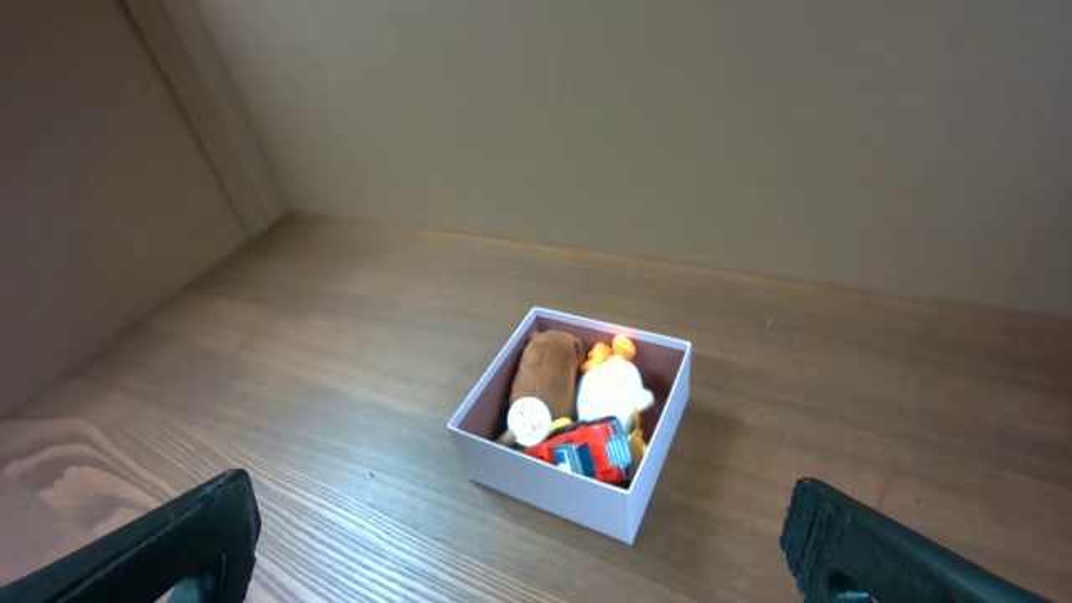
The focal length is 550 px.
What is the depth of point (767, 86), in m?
0.618
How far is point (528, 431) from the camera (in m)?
0.560
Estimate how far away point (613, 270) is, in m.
0.833
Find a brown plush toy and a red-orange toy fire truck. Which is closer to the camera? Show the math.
Brown plush toy: at (553, 357), depth: about 58.6 cm
Red-orange toy fire truck: at (587, 449), depth: about 49.4 cm
Depths: 49.4 < 58.6
Answer: red-orange toy fire truck
